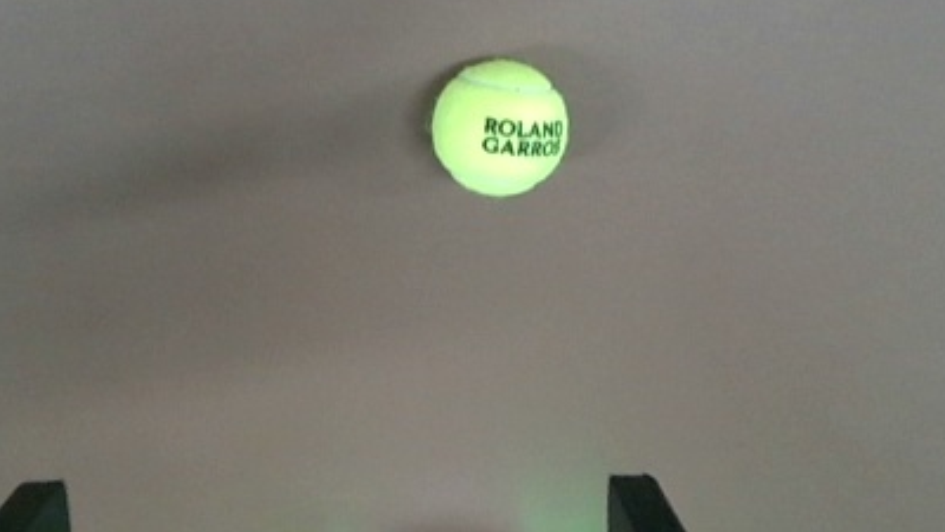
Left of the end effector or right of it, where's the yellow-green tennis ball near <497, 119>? right
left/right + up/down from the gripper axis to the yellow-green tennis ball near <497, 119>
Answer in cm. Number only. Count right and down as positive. [6.0, -4.7]
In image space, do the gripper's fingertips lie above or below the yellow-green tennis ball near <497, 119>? below
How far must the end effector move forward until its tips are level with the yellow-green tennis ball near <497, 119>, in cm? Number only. 27.8
